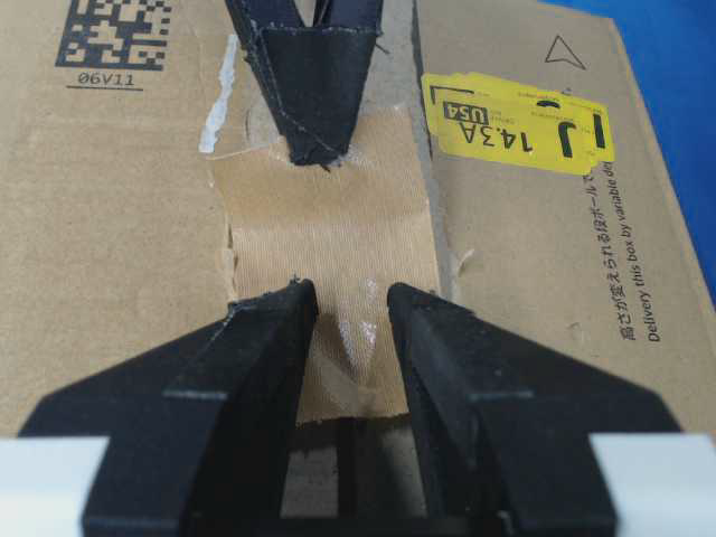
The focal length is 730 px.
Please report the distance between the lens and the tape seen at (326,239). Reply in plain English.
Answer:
It's roughly 18.1 centimeters from the lens.
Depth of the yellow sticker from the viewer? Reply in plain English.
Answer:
The yellow sticker sits about 21.8 centimeters away.
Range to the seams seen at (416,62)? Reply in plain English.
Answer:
22.1 centimeters.
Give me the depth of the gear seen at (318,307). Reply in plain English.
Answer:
The camera can't see the gear from here.
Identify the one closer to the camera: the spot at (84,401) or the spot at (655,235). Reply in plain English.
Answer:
The spot at (84,401) is closer.
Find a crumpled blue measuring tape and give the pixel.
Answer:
This image doesn't seem to have a crumpled blue measuring tape in it.
